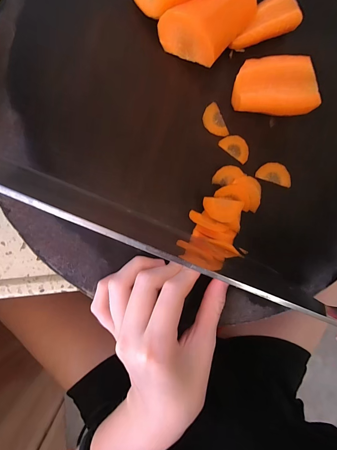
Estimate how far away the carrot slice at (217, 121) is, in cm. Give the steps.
Edge pixels: (210, 103), (224, 137)
Real size ≈ 2.8 cm
Size in the image = √((224 − 210)² + (137 − 103)²) = 37 px
Focal length ≈ 260 px
Depth = focal length × real size ÷ size in the image = 260 × 2.8 ÷ 37 = 19.7 cm
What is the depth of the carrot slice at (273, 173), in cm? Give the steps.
Edge pixels: (255, 172), (290, 184)
Real size ≈ 2.9 cm
Size in the image = √((290 − 255)² + (184 − 172)²) = 37 px
Depth = focal length × real size ÷ size in the image = 260 × 2.9 ÷ 37 = 20.4 cm
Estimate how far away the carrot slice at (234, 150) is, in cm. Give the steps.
Edge pixels: (219, 140), (246, 161)
Real size ≈ 2.7 cm
Size in the image = √((246 − 219)² + (161 − 140)²) = 34 px
Depth = focal length × real size ÷ size in the image = 260 × 2.7 ÷ 34 = 20.6 cm
